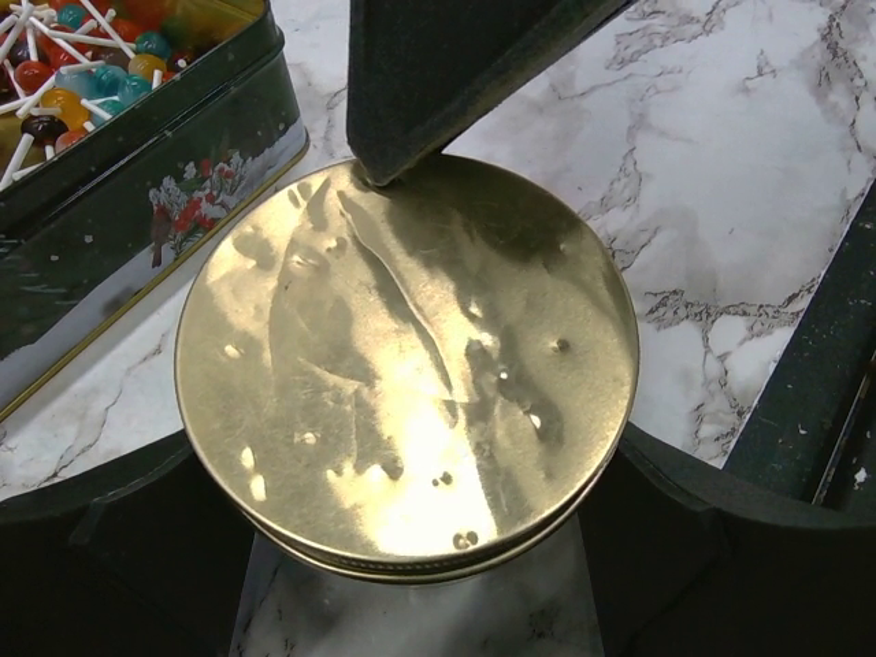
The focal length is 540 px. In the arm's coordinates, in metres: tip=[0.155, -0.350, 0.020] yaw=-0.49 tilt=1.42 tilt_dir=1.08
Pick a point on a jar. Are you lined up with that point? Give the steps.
Jar: pixel (411, 370)
Going straight down, the gripper lands at: (418, 403)
Error right in the image ≈ 0.001 m
Error up in the image ≈ -0.020 m, after correcting for the viewing angle (in raw pixels, the point is above the landing spot)
Image right, in the arm's axes = (cos(yaw), sin(yaw)) = (cos(-0.49), sin(-0.49)) = (0.882, -0.471)
Image up, in the arm's axes = (-sin(yaw), cos(yaw)) = (0.471, 0.882)
Move = error right × image right + error up × image up = 0.001 × (0.882, -0.471) + (-0.020) × (0.471, 0.882) = (-0.009, -0.018) m
New position = tip + move = (0.155, -0.350) + (-0.009, -0.018) = (0.146, -0.368) m
Length of the move = √((-0.009)² + (-0.018)²) = 0.02012 m
Lined up (within 0.02 m)? 0.02012 ≥ 0.02, so no
